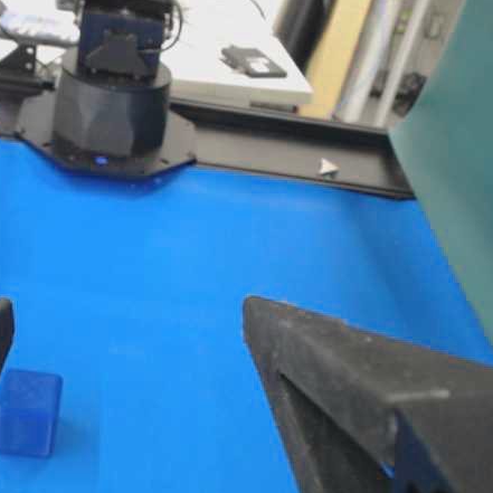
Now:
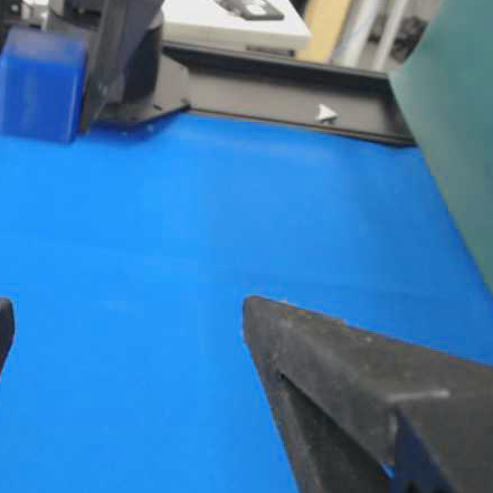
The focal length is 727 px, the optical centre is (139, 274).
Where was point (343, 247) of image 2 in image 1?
[345, 297]
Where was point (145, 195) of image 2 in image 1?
[153, 245]
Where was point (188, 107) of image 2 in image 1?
[194, 161]
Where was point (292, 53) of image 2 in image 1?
[294, 109]
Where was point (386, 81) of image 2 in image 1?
[386, 136]
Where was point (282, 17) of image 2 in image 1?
[284, 74]
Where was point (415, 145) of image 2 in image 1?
[414, 199]
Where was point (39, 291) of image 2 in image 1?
[50, 337]
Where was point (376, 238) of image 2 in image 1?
[377, 288]
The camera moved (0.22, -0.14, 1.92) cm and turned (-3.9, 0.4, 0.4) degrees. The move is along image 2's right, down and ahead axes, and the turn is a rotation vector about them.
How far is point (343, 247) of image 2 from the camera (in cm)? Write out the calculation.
In image 1: (345, 297)
Lens distortion: small
With the camera's turn undone = (345, 297) rotated by (3.9, -0.4, -0.4) degrees = (340, 246)
Shift in x = 340 - 343 = -3 px, too small to triangulate
Estimated depth ≈ 64.6 cm
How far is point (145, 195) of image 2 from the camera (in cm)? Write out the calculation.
In image 1: (153, 245)
Lens distortion: small
With the camera's turn undone = (153, 245) rotated by (3.9, -0.4, -0.4) degrees = (148, 195)
Shift in x = 148 - 145 = 3 px, too small to triangulate
Estimated depth ≈ 65.6 cm
